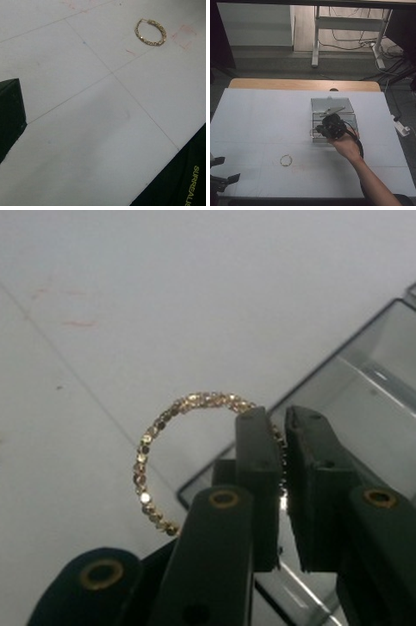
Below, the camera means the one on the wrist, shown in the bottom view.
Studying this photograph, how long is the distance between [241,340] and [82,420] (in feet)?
0.301

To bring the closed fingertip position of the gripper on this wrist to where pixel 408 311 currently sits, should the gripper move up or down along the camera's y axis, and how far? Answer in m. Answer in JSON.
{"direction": "up", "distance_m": 0.052}

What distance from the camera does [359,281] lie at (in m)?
0.213

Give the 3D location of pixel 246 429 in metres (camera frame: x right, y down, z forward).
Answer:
(0.010, 0.003, 0.093)

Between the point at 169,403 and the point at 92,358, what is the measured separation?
0.052 m

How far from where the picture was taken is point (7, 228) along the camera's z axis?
0.866 feet

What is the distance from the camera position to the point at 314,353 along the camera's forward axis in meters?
0.195

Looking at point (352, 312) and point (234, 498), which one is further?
point (352, 312)

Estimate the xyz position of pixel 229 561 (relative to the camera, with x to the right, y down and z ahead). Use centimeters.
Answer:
(0.3, 2.1, 5.5)

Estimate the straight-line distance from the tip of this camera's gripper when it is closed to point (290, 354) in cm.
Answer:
9.7

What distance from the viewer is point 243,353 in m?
0.200

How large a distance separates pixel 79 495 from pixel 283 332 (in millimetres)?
132

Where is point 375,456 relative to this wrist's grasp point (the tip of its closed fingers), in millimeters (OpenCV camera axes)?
(56, 11, 54)

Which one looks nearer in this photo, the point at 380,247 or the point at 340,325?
the point at 340,325

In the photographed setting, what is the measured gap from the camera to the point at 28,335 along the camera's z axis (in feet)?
0.728

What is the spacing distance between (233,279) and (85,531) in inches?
6.21

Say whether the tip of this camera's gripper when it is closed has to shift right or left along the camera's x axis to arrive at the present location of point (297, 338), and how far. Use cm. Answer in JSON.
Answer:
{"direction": "right", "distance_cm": 2.9}

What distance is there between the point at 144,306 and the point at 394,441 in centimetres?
15.4

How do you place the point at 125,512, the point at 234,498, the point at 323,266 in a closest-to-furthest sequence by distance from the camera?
the point at 234,498 → the point at 125,512 → the point at 323,266

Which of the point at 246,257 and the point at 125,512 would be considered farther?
the point at 246,257

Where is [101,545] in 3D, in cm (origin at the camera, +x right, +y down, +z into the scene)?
(-4.5, 5.4, 16.6)

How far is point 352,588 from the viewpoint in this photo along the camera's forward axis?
6.7 cm

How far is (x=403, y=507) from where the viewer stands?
64mm

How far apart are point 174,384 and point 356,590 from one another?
147 millimetres

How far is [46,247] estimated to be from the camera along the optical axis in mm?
253

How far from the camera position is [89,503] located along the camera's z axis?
175mm

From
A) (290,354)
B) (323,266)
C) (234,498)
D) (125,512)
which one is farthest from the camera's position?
(323,266)
